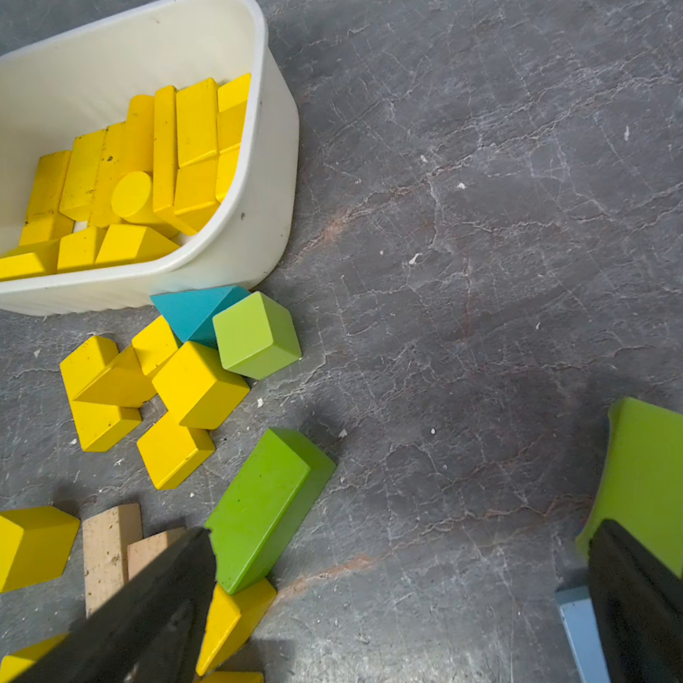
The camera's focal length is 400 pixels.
Does the right side of the frame lie nearer to the teal wedge than the left side does? Answer: no
If the image is covered over from the bottom upward, is the green bar hidden before the teal wedge? Answer: yes
